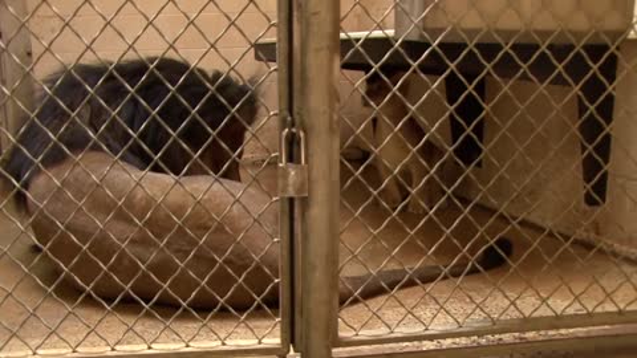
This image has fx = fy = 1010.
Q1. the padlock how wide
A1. Approx. 0.04 m

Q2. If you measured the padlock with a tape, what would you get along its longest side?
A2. Approx. 0.09 m

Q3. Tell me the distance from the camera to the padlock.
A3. Approx. 1.42 m

